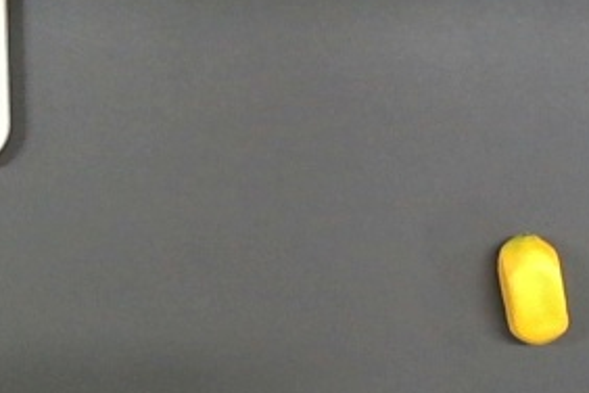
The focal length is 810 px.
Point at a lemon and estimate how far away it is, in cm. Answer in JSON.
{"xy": [533, 287], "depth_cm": 57.7}
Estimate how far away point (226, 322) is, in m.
0.624
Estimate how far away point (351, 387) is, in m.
0.627
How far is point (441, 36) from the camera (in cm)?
60.2
